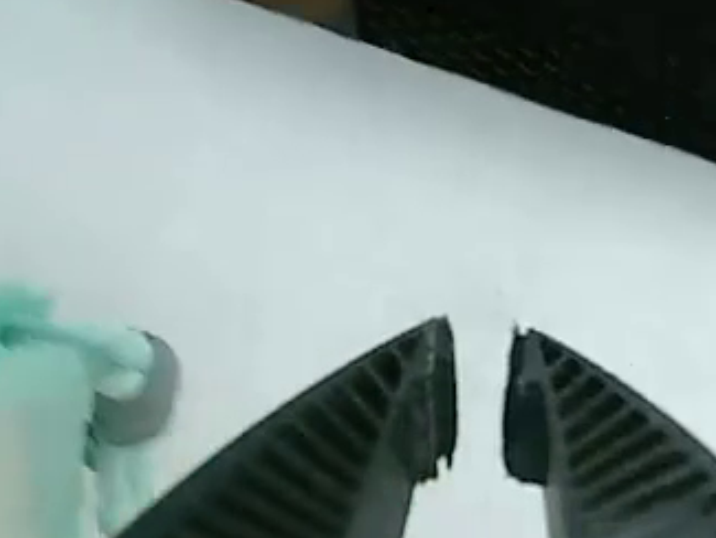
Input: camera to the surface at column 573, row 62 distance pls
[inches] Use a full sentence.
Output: Along the camera's viewing axis, the surface at column 573, row 62 is 24.5 in out.
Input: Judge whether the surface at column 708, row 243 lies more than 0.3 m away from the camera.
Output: Yes.
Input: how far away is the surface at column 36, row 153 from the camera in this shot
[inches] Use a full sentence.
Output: The surface at column 36, row 153 appears at a camera distance of 17.6 in.
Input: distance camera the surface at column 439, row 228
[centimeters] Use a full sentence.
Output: The surface at column 439, row 228 sits 42.7 cm from the camera.
